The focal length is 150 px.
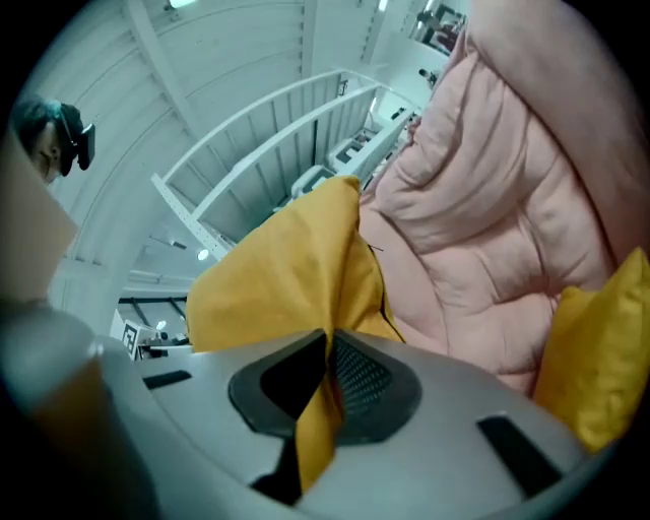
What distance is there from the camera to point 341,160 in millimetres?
912

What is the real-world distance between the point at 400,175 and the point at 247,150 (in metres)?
1.264

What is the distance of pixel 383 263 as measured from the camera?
345 mm

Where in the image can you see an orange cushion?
(599, 356)

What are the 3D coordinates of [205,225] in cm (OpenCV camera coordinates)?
(-57.1, -14.2, 58.6)

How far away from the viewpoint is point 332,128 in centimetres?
103.3

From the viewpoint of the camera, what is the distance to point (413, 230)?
305mm

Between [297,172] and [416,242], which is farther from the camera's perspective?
[297,172]

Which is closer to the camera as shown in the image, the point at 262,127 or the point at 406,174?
the point at 406,174

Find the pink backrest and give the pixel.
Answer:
[477, 224]

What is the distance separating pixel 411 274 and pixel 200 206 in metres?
0.848

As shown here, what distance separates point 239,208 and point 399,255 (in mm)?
890

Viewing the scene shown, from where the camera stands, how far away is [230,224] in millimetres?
822

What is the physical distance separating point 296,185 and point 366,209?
22.91 inches

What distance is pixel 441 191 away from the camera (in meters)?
0.225

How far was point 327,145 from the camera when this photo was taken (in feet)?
3.887

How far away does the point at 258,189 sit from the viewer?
85.6cm

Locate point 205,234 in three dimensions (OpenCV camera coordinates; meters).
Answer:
(-0.521, -0.095, 0.537)

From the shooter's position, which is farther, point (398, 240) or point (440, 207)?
point (398, 240)
